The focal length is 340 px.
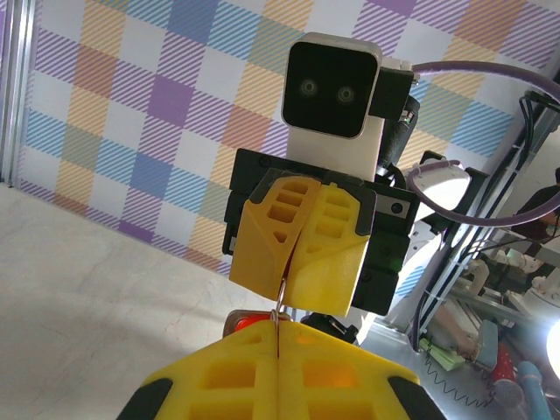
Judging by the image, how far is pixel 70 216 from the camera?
28.98 inches

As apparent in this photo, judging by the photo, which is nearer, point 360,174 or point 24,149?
point 360,174

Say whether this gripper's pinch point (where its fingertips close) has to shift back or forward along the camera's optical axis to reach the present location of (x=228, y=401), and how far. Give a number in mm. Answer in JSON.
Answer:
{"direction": "back", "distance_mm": 34}

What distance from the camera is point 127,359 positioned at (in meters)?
0.472

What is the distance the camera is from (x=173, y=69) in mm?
715

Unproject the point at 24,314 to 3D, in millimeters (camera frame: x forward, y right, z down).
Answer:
(475, -351, 145)

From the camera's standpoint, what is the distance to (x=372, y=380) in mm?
63

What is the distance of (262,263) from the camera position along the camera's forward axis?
0.115m

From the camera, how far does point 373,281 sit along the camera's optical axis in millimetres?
181

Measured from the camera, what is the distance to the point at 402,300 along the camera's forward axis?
0.802 meters

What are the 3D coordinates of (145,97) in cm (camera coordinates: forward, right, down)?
(74.0, -28.0, -24.6)

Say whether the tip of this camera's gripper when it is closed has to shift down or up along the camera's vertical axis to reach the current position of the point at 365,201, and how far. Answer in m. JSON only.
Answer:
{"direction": "up", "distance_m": 0.039}

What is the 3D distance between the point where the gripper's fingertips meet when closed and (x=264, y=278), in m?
0.025

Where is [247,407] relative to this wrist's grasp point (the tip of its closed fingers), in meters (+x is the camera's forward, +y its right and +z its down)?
(-0.035, -0.006, -0.002)

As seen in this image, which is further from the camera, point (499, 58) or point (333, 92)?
point (499, 58)

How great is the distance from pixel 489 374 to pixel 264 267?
2.758 feet

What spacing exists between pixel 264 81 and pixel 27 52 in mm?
516

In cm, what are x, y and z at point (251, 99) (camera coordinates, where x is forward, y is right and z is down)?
(71.2, -4.9, -23.2)

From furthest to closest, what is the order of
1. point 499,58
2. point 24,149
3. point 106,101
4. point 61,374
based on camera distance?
1. point 24,149
2. point 106,101
3. point 499,58
4. point 61,374

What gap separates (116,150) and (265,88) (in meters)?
0.371

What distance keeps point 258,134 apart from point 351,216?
2.037ft

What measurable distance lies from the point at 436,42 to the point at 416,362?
24.86 inches

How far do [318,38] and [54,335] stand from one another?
0.507 meters

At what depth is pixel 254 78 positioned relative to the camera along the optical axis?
69.8 centimetres

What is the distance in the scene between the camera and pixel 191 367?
6.8cm

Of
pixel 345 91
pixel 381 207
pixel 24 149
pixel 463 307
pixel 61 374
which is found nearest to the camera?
pixel 345 91
